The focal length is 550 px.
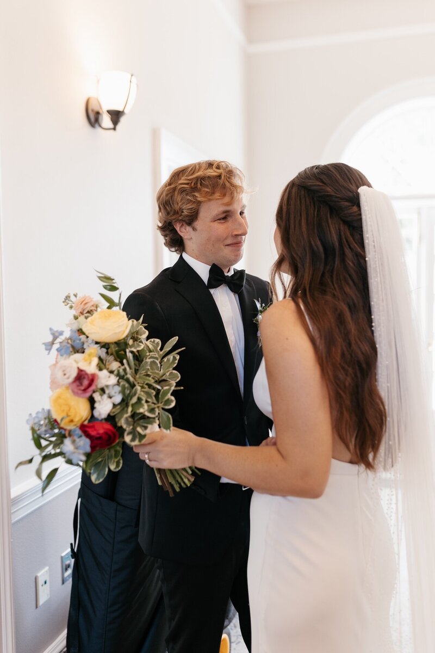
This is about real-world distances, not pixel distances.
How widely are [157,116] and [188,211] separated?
1.43 m

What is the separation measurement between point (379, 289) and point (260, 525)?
66 centimetres

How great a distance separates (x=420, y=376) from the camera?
1.32m

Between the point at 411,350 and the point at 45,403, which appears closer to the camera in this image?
the point at 411,350

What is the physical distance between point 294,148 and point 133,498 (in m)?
3.92

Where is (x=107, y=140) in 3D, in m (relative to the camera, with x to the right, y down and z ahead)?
(-0.49, -0.83, 2.48)

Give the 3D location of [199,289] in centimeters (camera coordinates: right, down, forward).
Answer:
(-6, -12, 177)

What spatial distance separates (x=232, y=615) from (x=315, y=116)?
4.02 m

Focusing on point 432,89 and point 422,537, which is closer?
point 422,537

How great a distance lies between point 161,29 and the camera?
3.06 metres

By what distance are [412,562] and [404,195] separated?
4.40m

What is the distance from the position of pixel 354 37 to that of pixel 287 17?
62cm

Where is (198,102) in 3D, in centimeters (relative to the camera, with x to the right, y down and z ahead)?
(-13, -150, 369)

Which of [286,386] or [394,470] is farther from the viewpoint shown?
[394,470]

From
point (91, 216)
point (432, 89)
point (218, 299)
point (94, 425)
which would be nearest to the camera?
point (94, 425)

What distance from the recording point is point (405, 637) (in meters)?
1.46

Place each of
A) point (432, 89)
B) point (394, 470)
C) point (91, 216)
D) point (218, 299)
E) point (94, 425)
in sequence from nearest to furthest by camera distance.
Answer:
point (94, 425), point (394, 470), point (218, 299), point (91, 216), point (432, 89)

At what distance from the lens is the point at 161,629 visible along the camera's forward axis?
6.84 feet

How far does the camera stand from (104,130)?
2.44 meters

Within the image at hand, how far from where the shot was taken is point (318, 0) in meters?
4.79

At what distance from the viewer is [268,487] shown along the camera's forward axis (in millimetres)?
1199

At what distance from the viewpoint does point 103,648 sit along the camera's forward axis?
188 centimetres

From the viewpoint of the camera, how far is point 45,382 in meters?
2.02
